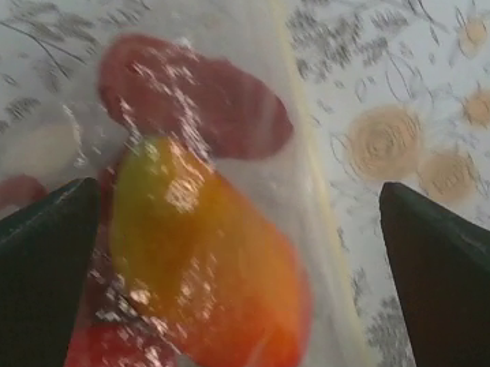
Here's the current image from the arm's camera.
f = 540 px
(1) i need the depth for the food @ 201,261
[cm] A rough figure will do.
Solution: approximately 18 cm
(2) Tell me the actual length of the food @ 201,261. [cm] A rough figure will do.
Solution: approximately 10 cm
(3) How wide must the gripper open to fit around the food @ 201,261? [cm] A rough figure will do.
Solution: approximately 5 cm
